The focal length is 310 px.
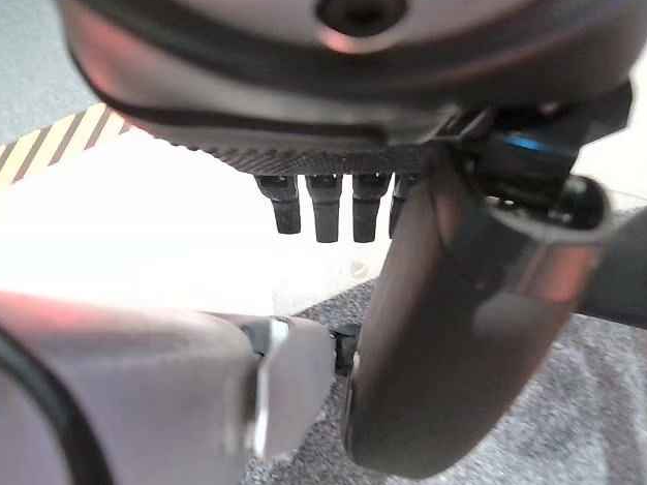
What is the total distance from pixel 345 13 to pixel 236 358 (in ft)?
0.283

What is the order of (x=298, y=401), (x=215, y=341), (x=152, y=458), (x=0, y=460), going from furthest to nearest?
(x=298, y=401), (x=215, y=341), (x=152, y=458), (x=0, y=460)

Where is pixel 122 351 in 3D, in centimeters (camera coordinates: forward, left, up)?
(6.2, 3.9, -2.1)

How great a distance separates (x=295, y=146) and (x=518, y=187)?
0.043 meters

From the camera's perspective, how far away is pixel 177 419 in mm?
70

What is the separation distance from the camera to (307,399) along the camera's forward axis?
0.424ft

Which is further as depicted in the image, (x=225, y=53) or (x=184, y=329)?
(x=184, y=329)

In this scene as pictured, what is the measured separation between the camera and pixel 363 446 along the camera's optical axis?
73 mm

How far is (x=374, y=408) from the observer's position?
63mm

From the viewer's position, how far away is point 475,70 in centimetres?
4.8

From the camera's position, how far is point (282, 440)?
10.9 centimetres

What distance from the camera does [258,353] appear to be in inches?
4.15

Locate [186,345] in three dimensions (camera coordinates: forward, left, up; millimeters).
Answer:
(77, 33, -25)

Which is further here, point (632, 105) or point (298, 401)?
point (298, 401)

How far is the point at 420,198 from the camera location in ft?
0.175

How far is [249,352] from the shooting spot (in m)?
0.101

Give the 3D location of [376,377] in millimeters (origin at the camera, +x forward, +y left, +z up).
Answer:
(59, -10, -26)

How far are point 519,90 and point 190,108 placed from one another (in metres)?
0.055

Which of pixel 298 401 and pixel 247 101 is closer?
pixel 247 101

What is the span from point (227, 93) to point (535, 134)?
5.2 centimetres

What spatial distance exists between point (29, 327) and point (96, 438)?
0.022 meters

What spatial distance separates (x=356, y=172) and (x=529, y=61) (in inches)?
1.75

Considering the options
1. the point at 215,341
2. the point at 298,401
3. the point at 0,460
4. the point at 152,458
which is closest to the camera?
the point at 0,460
